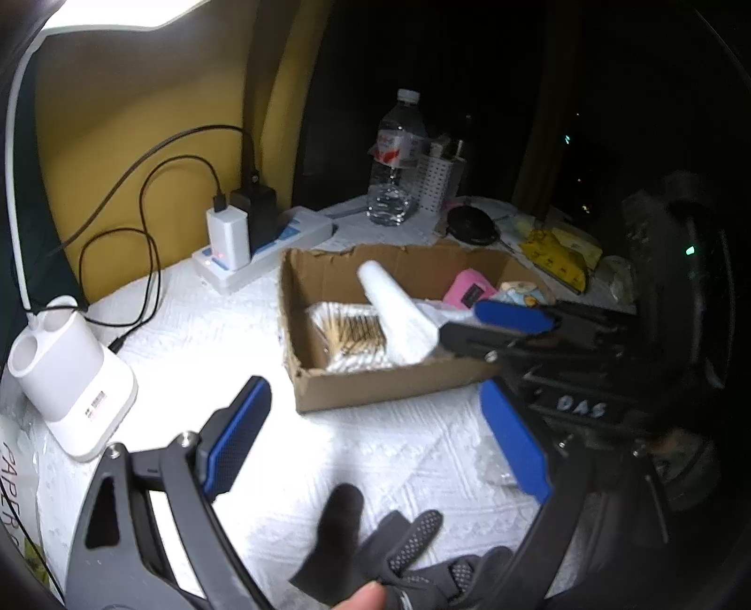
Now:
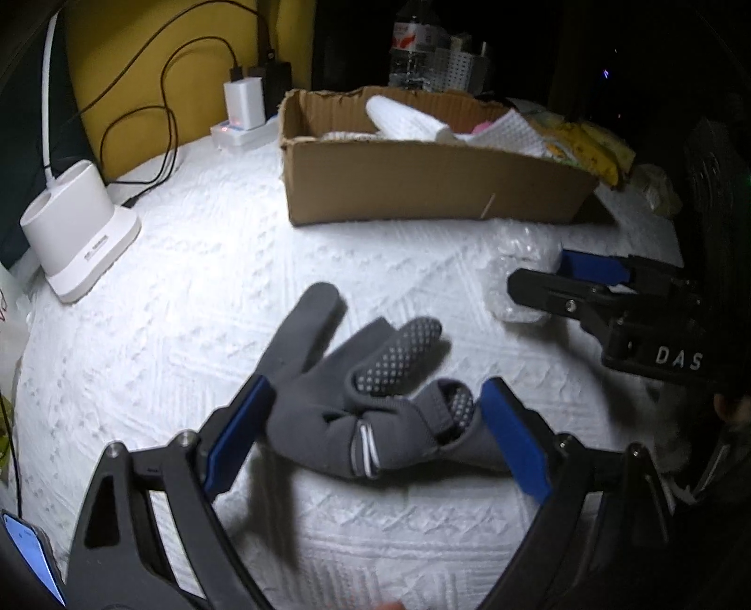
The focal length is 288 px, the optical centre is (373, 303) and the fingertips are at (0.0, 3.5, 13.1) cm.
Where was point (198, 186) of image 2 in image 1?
[190, 341]
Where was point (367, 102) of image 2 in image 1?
[359, 268]
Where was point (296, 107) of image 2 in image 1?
[287, 267]
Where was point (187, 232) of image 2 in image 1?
[189, 402]
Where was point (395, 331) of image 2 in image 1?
[410, 525]
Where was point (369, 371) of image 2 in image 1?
[397, 557]
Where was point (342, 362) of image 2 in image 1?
[372, 547]
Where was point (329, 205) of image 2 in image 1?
[332, 399]
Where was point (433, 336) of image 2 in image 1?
[436, 525]
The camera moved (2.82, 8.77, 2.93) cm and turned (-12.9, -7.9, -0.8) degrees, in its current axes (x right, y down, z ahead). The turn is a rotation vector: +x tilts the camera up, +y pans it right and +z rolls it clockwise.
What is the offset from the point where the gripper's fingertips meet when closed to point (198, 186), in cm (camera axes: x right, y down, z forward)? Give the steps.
Same point in image 1: (190, 341)
Lens distortion: too large to triangulate
Estimated depth ≈ 21.6 cm
Right of the camera ≈ -16.3 cm
Down from the camera ≈ -10.8 cm
From the fingertips = (right, down, depth) − fingertips = (-16.3, -10.8, 21.6) − (0.0, 3.5, 13.1) = (-16.3, -14.3, 8.5) cm
If I closed now, would that point be between the fingertips? no
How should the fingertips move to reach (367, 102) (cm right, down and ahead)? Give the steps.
Same point in image 1: (359, 268)
Lens distortion: too large to triangulate
Estimated depth ≈ 21.7 cm
Right of the camera ≈ -0.6 cm
Down from the camera ≈ -18.4 cm
From the fingertips = (right, down, depth) − fingertips = (-0.6, -18.4, 21.7) − (0.0, 3.5, 13.1) = (-0.6, -21.9, 8.6) cm
If I closed now, would that point be between the fingertips? no
